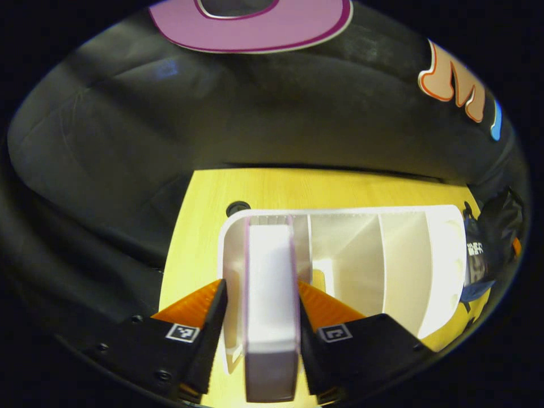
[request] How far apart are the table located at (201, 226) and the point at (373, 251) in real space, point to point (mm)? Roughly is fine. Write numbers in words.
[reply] three hundred twenty-three millimetres
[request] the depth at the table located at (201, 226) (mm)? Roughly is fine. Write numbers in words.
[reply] three hundred sixty-one millimetres
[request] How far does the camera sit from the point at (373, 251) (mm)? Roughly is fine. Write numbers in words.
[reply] one hundred eighty-seven millimetres
